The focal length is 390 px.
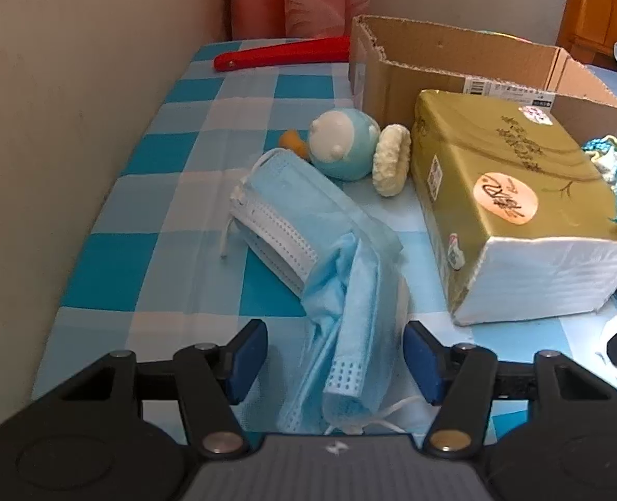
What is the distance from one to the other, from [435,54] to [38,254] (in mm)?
365

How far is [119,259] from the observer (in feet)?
0.68

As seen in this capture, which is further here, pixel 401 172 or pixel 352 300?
pixel 401 172

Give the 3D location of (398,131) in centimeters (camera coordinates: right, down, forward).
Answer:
(5.4, -7.2, 22.1)

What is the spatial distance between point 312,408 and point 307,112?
10.04 inches

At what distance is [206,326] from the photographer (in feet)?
0.59

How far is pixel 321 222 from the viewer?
0.19m

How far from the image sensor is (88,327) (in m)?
0.18

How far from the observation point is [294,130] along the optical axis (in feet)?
0.97

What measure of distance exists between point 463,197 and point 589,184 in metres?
0.07

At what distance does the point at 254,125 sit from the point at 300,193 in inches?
5.33

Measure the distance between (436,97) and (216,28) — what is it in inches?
17.16

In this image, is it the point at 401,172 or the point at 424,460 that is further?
the point at 401,172

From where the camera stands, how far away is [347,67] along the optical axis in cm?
38.9

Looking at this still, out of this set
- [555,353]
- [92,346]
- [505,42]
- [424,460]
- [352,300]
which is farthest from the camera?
[505,42]

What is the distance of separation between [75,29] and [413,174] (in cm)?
23.9

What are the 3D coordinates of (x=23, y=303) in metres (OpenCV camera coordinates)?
(-0.145, 0.028, 0.155)

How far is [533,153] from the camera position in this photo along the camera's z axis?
17.1 centimetres

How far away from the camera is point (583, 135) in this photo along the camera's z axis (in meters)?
0.25

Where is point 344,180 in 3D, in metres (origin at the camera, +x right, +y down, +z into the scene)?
(0.023, -0.045, 0.249)

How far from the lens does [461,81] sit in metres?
0.22

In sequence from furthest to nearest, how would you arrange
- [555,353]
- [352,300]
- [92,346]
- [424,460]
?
[92,346], [352,300], [555,353], [424,460]

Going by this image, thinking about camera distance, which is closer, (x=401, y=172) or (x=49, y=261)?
(x=49, y=261)
